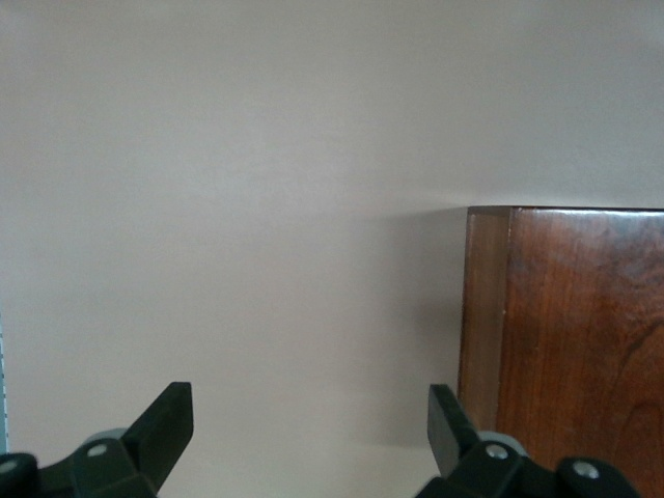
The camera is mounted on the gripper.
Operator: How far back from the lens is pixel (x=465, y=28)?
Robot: 598 millimeters from the camera.
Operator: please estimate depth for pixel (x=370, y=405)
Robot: Its depth is about 678 millimeters.
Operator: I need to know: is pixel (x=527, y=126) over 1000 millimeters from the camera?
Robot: No
